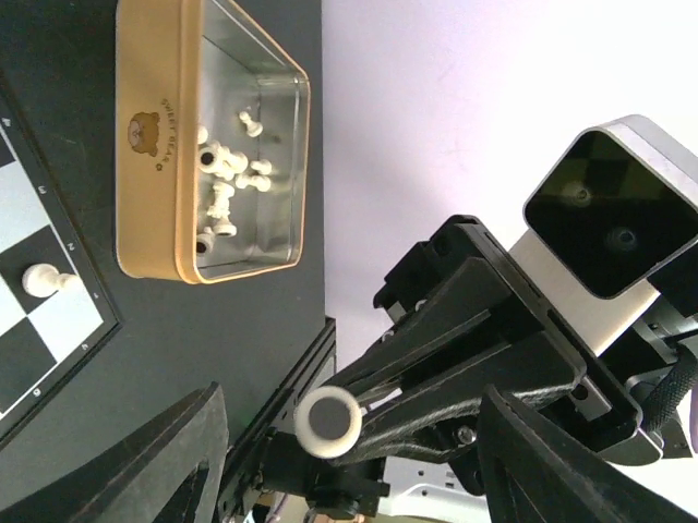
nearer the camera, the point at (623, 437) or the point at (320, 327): The point at (623, 437)
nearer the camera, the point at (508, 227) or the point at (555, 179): The point at (555, 179)
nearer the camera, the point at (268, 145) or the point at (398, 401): The point at (398, 401)
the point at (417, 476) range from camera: 16.7 inches
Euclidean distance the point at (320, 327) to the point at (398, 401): 22.8 inches
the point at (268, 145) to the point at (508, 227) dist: 16.1 inches
